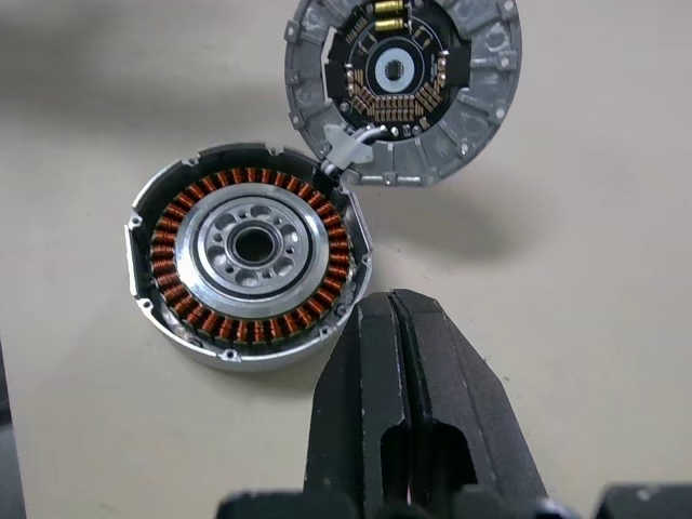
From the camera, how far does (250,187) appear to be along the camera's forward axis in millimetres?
167

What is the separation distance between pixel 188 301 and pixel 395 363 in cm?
9.8

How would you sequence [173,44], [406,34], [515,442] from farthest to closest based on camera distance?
[173,44] > [406,34] > [515,442]

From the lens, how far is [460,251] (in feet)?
0.642

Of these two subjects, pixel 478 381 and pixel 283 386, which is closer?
pixel 478 381

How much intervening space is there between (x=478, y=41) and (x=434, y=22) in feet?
0.054

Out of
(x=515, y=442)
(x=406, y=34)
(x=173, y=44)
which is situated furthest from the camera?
(x=173, y=44)

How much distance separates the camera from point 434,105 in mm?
151

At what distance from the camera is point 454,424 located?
2.40 inches

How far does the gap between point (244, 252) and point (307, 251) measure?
25 mm

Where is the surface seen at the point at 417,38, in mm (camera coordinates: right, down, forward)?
(27, -75, 146)

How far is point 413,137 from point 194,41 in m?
0.160

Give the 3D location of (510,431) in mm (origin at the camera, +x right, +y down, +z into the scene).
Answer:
(25, 26, 62)

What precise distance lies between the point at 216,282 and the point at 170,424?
0.057m

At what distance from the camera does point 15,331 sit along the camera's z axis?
165 mm

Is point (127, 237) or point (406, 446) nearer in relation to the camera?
point (406, 446)

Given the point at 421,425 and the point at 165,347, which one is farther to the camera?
the point at 165,347

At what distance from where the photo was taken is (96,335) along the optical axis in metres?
0.167

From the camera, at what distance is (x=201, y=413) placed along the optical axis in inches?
6.25

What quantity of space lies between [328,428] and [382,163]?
11.6 cm

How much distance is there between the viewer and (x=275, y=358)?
148 mm

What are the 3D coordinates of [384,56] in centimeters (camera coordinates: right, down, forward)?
(1.6, -7.1, 15.2)

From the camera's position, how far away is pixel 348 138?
16.1 cm
